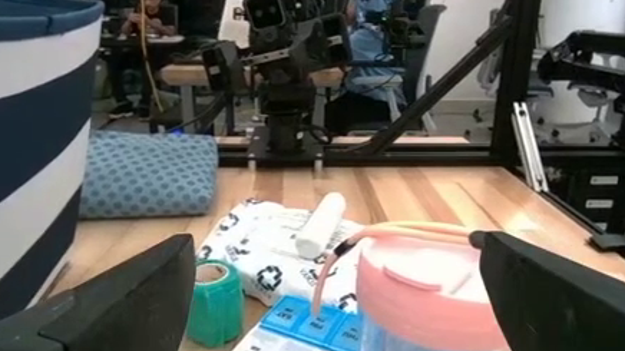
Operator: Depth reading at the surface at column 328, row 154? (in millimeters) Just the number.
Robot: 776
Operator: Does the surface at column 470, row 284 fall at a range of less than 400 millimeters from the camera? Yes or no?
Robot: yes
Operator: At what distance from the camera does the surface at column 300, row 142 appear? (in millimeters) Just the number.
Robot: 767
